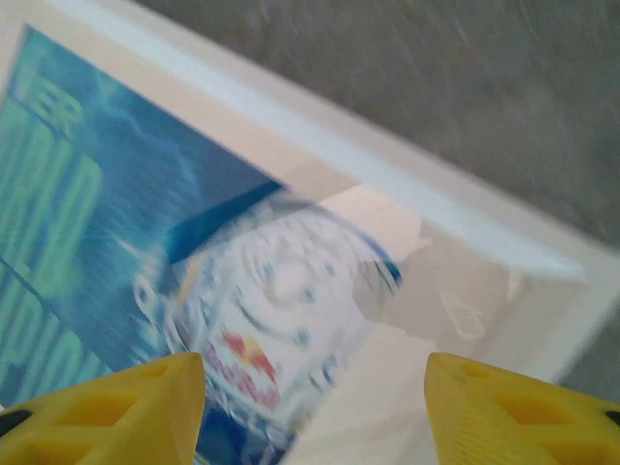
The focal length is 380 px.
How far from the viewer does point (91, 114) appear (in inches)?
10.00

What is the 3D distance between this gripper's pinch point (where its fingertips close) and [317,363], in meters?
0.114

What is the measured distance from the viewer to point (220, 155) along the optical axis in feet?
0.720

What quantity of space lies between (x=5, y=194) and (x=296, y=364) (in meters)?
0.260

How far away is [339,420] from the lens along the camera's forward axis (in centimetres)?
19.8

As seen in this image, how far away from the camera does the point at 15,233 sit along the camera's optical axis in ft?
0.929

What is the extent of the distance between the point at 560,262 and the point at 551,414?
0.377 ft

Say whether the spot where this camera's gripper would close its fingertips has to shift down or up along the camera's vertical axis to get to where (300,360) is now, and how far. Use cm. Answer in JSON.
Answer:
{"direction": "down", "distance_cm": 3.6}

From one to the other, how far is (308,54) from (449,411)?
0.593 ft

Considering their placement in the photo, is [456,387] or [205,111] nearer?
[456,387]

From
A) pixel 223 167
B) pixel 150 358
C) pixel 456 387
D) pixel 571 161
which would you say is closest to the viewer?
pixel 456 387

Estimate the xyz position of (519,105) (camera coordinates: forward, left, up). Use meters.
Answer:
(0.167, -0.091, 0.055)

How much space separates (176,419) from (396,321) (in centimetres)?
13.0

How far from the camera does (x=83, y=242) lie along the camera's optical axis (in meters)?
0.259

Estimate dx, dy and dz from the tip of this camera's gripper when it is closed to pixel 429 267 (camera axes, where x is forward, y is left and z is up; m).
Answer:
(0.088, -0.055, 0.017)

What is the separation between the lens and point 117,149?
246 millimetres

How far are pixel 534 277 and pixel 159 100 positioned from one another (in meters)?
0.229

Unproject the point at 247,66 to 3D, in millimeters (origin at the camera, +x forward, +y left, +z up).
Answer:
(212, 37, 92)

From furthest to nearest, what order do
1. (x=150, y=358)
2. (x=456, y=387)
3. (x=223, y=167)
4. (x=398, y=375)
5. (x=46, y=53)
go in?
(x=46, y=53) → (x=150, y=358) → (x=223, y=167) → (x=398, y=375) → (x=456, y=387)

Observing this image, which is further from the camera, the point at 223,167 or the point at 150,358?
the point at 150,358

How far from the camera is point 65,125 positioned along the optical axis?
262 millimetres

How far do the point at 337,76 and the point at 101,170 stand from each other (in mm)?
169

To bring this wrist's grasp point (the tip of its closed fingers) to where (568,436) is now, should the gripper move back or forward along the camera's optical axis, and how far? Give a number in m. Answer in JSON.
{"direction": "back", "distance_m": 0.035}

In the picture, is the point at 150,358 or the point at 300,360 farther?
the point at 150,358

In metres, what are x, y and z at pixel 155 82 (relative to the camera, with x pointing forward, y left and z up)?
(0.235, 0.099, 0.092)

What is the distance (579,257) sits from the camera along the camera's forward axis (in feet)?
0.524

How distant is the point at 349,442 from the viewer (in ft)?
0.643
